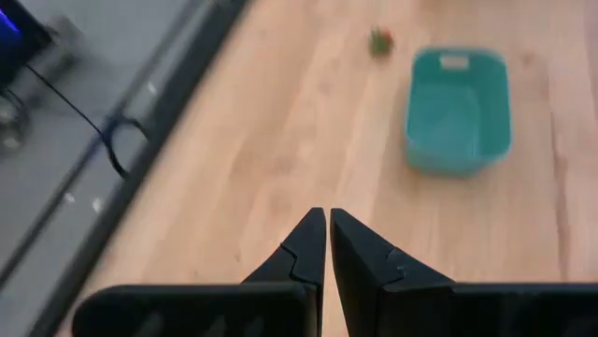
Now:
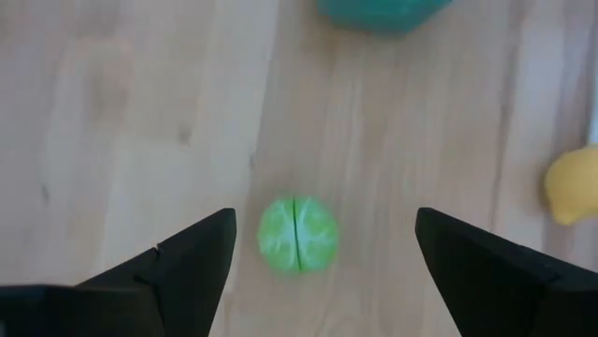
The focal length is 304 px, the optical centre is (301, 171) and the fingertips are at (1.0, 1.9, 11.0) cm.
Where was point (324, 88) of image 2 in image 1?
[412, 212]
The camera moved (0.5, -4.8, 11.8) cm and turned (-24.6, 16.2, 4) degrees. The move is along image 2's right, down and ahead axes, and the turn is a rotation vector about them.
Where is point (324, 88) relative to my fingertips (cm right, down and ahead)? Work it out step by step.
Same point in image 1: (412, 212)
Lens distortion: small
Corrected for the turn = (412, 212) rotated by (24.6, -16.2, -4) degrees = (321, 74)
Disparity in y = 74 - 88 = -14 px
Pixels from centre = 74 - 171 = -97 px
Depth = (focal length * move down - pixels from centre * move ahead) / disparity = (304 * (-4.8) - (-97) * 11.8) / (-14) = (-1459.2 - (-1144.6)) / (-14) = -314.6 / (-14) = 22.5 cm
Right of the camera = (x - centre x) * depth / focal length = (324 - 301) * 22.5 / 304 = 1.7 cm
Down from the camera = (y - centre y) * depth / focal length = (88 - 171) * 22.5 / 304 = -6.1 cm
Offset = (right, down, depth) - fingertips = (1.7, -6.1, 22.5) - (1.0, 1.9, 11.0) = (0.7, -8.0, 11.5) cm
Would the fingertips close on that exact spot? no
